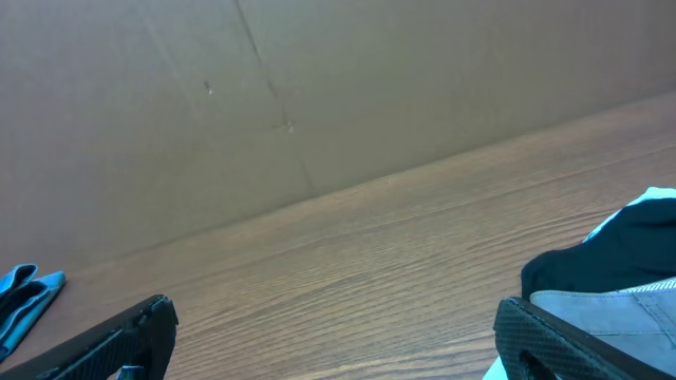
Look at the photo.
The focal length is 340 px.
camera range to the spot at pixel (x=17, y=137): 60 cm
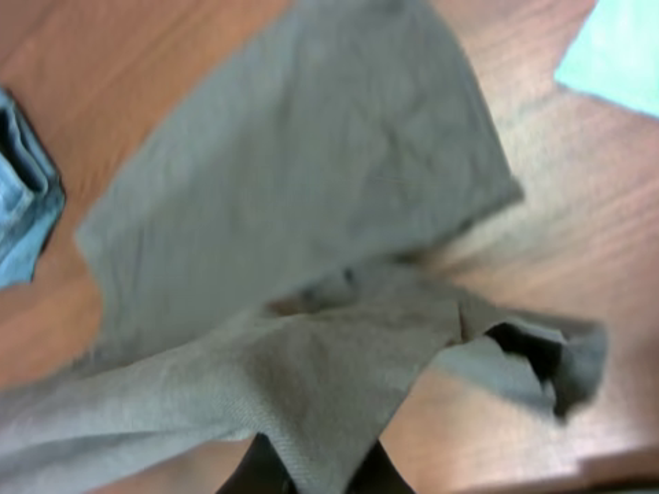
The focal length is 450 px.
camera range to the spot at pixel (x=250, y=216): 47 cm
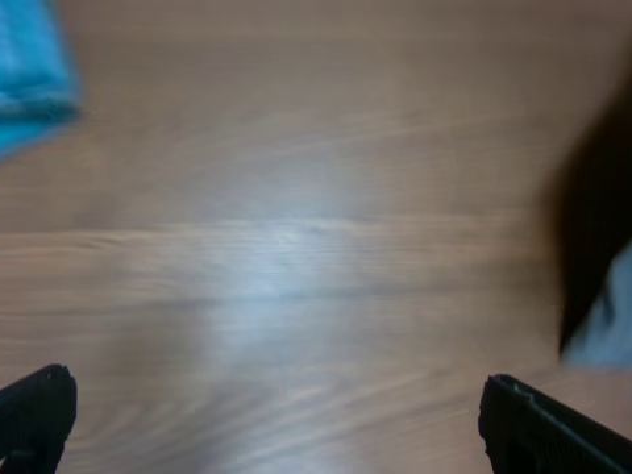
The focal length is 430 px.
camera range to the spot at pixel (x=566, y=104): 56 cm
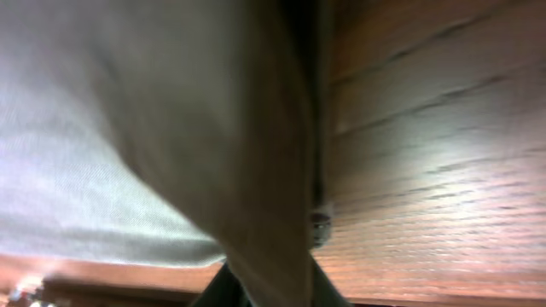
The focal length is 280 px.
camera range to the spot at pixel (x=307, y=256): 7 cm
